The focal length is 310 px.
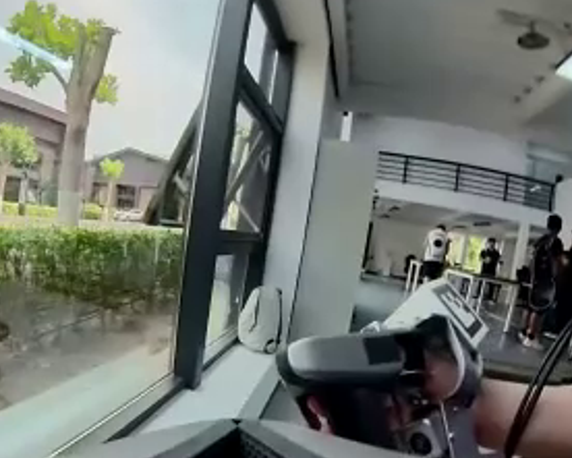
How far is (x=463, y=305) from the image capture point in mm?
247

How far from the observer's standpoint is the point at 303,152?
75.60 inches

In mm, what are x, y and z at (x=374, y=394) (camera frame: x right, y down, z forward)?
(59, 103, 182)

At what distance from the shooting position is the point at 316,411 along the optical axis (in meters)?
0.18

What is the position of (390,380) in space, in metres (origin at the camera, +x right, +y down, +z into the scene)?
(0.067, 0.091, 0.178)

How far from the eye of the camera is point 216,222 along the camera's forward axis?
3.806 feet

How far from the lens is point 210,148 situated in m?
1.15

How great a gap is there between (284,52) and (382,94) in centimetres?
131.6

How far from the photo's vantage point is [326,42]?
1935 millimetres

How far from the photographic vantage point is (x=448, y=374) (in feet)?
0.62

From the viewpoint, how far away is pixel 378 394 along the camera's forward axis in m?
0.18

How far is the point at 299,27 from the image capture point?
1815 mm

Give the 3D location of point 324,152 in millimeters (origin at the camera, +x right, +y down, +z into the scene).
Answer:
(237, -468, 1926)
